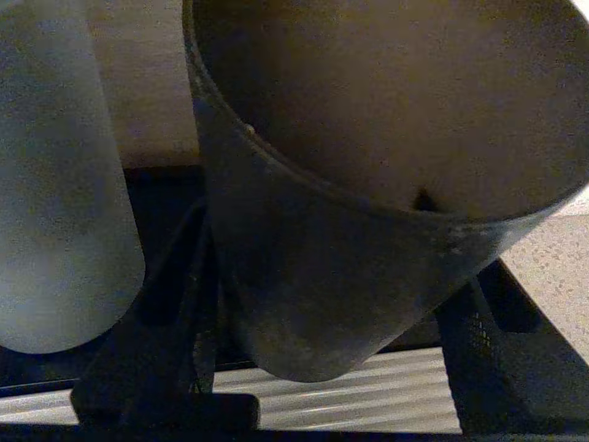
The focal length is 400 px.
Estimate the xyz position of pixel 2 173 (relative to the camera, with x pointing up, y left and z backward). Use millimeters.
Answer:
(10, 61, -82)

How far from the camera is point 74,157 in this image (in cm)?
9.6

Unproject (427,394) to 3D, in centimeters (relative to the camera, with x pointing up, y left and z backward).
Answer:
(-6.1, -4.7, -13.9)

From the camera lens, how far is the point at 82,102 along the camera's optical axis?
94 millimetres

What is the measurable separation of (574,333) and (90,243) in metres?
0.27

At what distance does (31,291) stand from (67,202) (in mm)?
29

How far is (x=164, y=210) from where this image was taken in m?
0.19

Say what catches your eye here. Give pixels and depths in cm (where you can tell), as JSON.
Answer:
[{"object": "frosted cup", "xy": [15, 185], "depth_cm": 8.6}, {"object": "dark tumbler", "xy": [377, 185]}]

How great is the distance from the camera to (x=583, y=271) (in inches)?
10.50

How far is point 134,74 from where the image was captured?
18.0 centimetres

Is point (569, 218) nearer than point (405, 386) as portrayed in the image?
No

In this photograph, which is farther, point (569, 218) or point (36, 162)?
point (569, 218)

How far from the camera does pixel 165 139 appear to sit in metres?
0.21

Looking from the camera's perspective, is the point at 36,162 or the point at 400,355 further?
the point at 400,355

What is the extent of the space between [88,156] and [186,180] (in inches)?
3.93

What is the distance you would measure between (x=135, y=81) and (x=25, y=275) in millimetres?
112

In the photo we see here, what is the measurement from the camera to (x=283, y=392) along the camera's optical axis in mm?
136

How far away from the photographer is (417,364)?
144 millimetres
